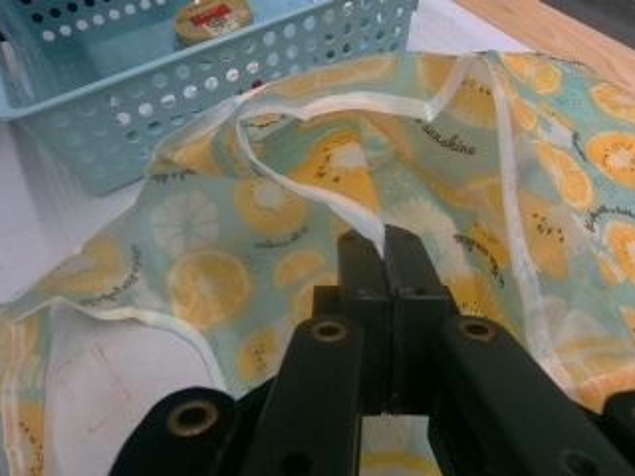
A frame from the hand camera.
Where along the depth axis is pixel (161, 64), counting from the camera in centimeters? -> 26 cm from the camera.
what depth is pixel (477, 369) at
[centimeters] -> Depth: 6 cm.
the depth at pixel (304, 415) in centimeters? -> Close to 5 cm.
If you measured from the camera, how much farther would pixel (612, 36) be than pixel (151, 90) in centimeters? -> Depth difference is 110 cm.
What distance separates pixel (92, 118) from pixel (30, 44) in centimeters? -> roughly 19 cm
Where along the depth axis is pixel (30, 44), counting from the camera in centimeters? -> Around 38 cm.
